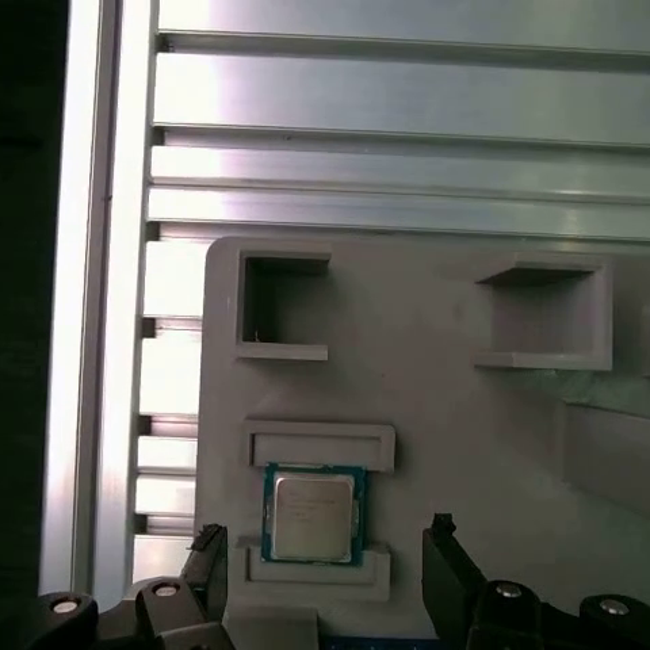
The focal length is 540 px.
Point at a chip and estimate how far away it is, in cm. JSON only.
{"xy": [314, 504], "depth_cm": 19.8}
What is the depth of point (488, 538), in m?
0.212
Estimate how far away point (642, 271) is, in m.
0.216
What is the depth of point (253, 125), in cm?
22.4
